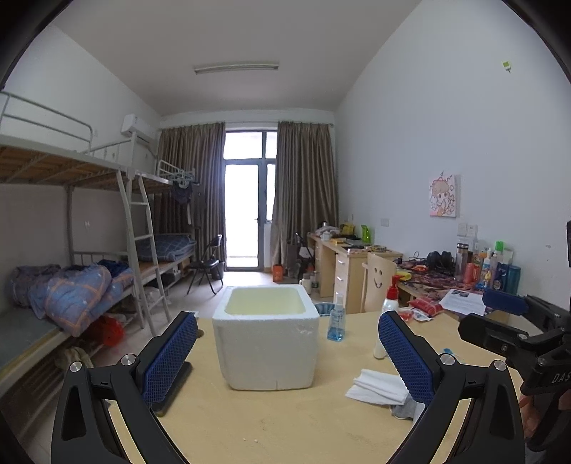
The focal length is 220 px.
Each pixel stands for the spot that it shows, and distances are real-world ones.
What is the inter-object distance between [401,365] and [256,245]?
393.2cm

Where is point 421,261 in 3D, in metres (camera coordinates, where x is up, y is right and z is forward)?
(-0.092, 0.946, 1.349)

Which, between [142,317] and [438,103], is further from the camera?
[142,317]

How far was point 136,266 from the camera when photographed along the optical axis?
1470 millimetres

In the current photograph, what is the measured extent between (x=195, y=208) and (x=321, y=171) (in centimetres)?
223.6

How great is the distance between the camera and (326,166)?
3.664m

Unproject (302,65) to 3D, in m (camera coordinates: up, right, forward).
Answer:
(2.480, 0.204, 2.212)

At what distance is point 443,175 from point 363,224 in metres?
1.511

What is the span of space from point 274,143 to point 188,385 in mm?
4035

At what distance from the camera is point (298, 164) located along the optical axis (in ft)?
11.899

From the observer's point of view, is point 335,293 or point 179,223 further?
point 179,223

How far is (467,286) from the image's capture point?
2.780 ft

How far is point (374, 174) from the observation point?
233.1cm

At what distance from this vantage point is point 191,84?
2432 mm

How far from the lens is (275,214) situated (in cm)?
371.1

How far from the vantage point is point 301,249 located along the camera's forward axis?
128.46 inches

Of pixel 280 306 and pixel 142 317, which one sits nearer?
pixel 280 306

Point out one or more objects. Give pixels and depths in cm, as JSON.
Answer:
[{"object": "foam box", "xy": [266, 339], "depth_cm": 33.0}]
